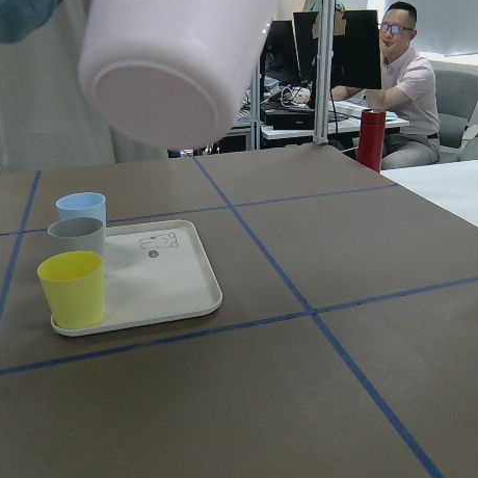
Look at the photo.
Query: Looking at this picture, how long is the IKEA cup at (80,281)? A rough figure will do. Reply in plain English.
Result: Lengthwise, the IKEA cup at (80,281) comes in at around 4 inches.
Query: In the actual world, the light blue cup at (76,205) is how far from the IKEA cup at (80,281)? A rough figure will do. Reply in plain English.
Result: Going straight from the light blue cup at (76,205) to the IKEA cup at (80,281) covers 11 inches.
Query: What's the camera's distance to the IKEA cup at (80,281)? A rough figure will do. Reply in plain English.
Result: Along the camera's viewing axis, the IKEA cup at (80,281) is 22 inches out.
Query: How far should the jaws open to grab the IKEA cup at (80,281)? A rough figure will do. Reply in plain English.
Result: The true width of the IKEA cup at (80,281) is 3 inches.
Query: Please tell me the depth of the light blue cup at (76,205) as seen from the camera. A rough figure will do. Reply in plain English.
Result: The picture puts the light blue cup at (76,205) at a depth of 31 inches.
